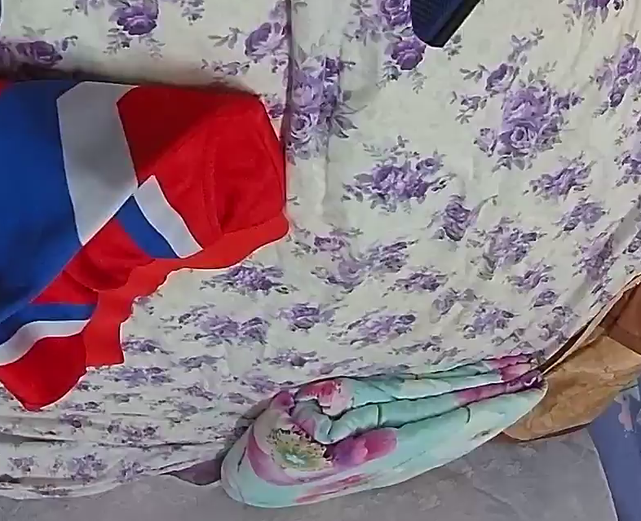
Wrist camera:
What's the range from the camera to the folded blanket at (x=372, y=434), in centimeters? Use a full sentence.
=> In camera coordinates, the folded blanket at (x=372, y=434) has a depth of 64.0 centimetres.
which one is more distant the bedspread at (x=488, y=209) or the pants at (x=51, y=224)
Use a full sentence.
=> Out of the bedspread at (x=488, y=209) and the pants at (x=51, y=224), the one further from the camera is the bedspread.
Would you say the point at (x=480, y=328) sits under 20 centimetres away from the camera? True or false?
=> false
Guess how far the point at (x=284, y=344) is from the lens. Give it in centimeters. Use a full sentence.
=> The point at (x=284, y=344) sits 49.4 centimetres from the camera.
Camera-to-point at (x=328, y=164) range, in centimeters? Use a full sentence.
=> From the look of it, the point at (x=328, y=164) is 27.1 centimetres from the camera.
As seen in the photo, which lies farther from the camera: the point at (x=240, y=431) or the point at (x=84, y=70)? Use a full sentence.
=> In this photo, of the point at (x=240, y=431) and the point at (x=84, y=70), the more distant one is the point at (x=240, y=431).
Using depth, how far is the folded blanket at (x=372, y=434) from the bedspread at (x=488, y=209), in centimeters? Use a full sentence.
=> The Euclidean distance from the folded blanket at (x=372, y=434) to the bedspread at (x=488, y=209) measures 39.3 centimetres.
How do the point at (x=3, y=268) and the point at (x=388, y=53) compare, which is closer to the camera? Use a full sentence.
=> In the comparison between the point at (x=3, y=268) and the point at (x=388, y=53), the closer to the camera is the point at (x=3, y=268).
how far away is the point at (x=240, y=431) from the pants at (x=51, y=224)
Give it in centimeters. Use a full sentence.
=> A straight line from the pants at (x=51, y=224) to the point at (x=240, y=431) would be 72.2 centimetres long.
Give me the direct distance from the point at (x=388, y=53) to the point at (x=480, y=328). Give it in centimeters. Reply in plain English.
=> Straight-line distance, the point at (x=388, y=53) to the point at (x=480, y=328): 43.1 centimetres.
